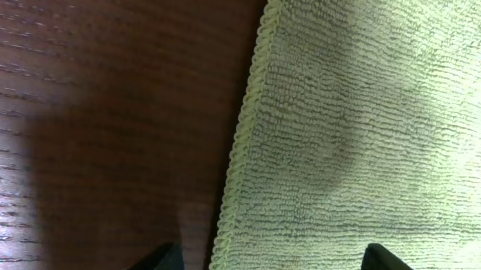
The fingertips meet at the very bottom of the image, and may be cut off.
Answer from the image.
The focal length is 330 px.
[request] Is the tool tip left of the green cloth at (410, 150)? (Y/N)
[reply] Y.
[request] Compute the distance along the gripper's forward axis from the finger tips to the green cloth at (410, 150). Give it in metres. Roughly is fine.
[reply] 0.05
